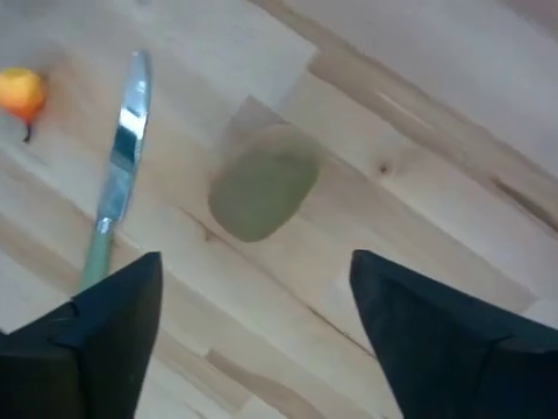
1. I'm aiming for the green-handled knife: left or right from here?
Left.
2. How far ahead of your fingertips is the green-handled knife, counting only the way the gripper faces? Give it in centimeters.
15.7 cm.
